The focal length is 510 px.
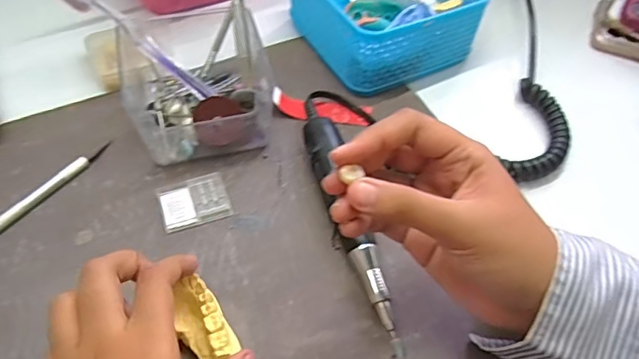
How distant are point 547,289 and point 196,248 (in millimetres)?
211

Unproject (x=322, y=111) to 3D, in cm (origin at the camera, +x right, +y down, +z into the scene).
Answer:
(0.3, -5.4, 40.6)

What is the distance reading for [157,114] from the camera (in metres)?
0.372

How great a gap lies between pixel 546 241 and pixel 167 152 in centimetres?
25.6

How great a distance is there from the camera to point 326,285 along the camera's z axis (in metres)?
0.318

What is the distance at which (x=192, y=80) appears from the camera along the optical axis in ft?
1.237

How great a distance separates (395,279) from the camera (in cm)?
32.7

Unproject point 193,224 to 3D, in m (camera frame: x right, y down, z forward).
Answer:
(-0.083, 0.030, 0.341)

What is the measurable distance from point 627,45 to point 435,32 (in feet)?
0.657

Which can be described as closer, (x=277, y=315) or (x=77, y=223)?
(x=277, y=315)

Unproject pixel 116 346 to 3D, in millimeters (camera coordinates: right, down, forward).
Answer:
(-90, 74, 230)

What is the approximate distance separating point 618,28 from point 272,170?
1.139 feet

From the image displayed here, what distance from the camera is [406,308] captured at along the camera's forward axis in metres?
0.317

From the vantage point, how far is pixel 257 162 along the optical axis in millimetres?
376

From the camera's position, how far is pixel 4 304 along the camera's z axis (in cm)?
30.5

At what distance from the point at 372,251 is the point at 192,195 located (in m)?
0.128

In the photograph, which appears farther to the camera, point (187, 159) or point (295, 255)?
point (187, 159)

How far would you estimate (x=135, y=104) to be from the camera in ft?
1.257

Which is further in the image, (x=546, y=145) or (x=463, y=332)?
(x=546, y=145)

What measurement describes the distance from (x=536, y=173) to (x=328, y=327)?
0.192m

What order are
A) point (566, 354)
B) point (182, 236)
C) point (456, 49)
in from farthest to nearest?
point (456, 49) → point (182, 236) → point (566, 354)

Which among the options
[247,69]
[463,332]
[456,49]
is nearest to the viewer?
[463,332]

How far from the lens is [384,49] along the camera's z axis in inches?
15.22
